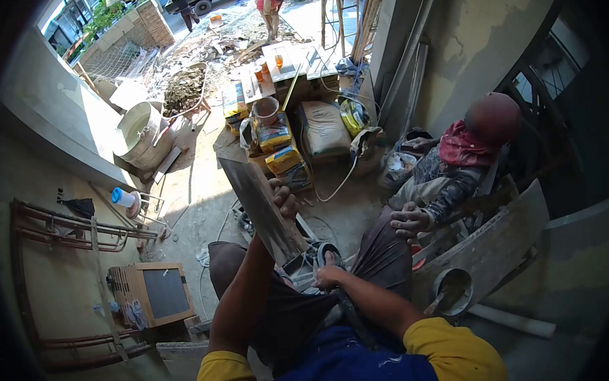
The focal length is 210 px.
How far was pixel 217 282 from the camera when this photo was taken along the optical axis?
38.6 centimetres

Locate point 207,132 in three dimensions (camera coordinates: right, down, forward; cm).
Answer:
(-124.7, -74.2, 244.7)

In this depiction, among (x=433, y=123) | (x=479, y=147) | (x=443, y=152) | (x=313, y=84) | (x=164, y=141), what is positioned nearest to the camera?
(x=479, y=147)

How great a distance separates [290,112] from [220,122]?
1.010 m

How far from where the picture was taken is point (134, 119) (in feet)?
6.976

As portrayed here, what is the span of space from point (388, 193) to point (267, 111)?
1340 millimetres

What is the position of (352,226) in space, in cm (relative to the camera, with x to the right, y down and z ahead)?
(43.5, 33.0, 188.6)

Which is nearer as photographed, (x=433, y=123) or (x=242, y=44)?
(x=433, y=123)

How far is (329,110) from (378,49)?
751 mm

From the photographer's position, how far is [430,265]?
0.577 metres

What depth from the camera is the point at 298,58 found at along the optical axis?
5.768 feet

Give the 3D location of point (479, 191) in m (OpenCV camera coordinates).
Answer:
(2.097, 0.011, 1.895)

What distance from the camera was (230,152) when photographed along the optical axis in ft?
7.374

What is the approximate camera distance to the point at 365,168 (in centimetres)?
174.7

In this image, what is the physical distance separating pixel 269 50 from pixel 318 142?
1.031 meters

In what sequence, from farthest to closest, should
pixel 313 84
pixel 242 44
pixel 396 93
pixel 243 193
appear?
1. pixel 242 44
2. pixel 313 84
3. pixel 396 93
4. pixel 243 193

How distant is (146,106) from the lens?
195.5cm

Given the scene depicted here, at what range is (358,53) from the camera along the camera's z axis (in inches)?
78.91

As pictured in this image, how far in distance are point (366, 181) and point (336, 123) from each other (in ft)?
1.926

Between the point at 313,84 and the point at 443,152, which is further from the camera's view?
the point at 313,84

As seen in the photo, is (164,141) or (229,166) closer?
(229,166)

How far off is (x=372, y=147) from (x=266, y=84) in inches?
45.15

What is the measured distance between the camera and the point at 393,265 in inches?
18.85
